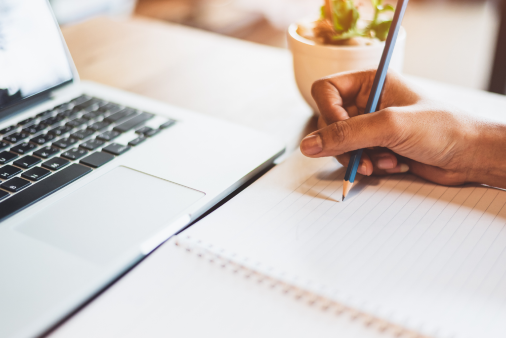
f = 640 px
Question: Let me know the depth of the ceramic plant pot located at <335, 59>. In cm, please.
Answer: 43.3 centimetres

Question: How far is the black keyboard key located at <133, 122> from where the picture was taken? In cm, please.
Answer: 42.8 centimetres

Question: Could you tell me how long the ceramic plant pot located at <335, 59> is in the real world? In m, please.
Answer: 0.076 metres

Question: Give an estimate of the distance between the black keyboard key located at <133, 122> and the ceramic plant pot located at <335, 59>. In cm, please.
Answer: 14.2 centimetres

